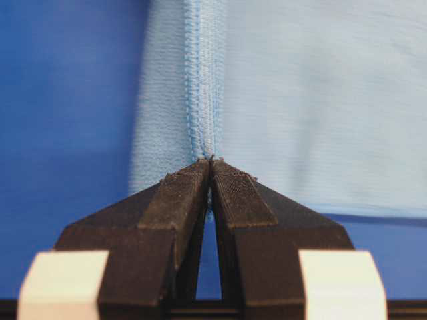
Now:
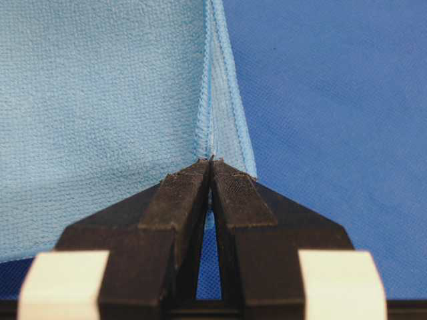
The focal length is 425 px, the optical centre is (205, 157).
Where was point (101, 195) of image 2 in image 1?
out of view
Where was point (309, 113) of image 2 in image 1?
out of view
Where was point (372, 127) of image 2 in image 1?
out of view
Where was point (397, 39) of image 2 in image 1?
out of view
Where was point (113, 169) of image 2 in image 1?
out of view
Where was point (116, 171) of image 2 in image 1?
out of view
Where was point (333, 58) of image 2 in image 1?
out of view
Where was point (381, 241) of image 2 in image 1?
out of view
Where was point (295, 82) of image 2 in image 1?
out of view
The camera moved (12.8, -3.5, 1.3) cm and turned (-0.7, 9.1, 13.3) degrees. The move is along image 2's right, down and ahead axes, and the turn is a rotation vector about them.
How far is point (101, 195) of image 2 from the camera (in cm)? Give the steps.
Same point in image 1: out of view, so can't triangulate
Depth by eye: about 17.9 cm
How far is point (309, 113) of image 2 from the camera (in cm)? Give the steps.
Same point in image 1: out of view, so can't triangulate
Depth by eye: about 20.4 cm
